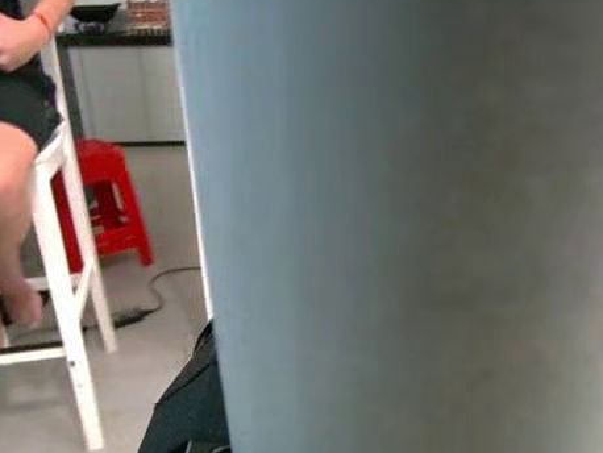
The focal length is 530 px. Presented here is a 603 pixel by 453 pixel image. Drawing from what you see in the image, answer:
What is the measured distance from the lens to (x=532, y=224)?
46 millimetres

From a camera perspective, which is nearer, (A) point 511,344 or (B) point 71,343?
(A) point 511,344

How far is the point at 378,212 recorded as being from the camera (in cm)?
4.8

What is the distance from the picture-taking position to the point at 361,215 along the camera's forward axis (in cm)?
4.8

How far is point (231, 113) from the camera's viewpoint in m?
0.051

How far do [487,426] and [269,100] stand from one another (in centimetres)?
3.9

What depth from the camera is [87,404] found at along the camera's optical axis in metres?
1.131

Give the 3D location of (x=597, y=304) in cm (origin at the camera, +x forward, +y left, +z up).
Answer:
(4.7, -2.8, -0.7)

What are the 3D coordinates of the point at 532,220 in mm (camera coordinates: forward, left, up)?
(45, -21, 1)

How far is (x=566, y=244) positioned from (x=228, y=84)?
0.034 metres

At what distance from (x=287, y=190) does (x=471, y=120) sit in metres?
0.018

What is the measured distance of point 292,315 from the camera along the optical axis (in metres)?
0.054

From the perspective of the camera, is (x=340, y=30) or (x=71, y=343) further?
(x=71, y=343)

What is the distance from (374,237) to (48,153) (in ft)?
3.559

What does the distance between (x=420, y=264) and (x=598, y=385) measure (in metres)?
0.022

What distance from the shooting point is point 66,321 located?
1.078 metres

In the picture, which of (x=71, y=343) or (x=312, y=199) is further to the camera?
(x=71, y=343)

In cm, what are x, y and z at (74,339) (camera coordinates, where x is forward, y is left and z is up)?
(109.4, 45.7, -22.7)

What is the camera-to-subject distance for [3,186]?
2.889 feet

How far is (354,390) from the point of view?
2.15 inches

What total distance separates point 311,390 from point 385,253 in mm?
18
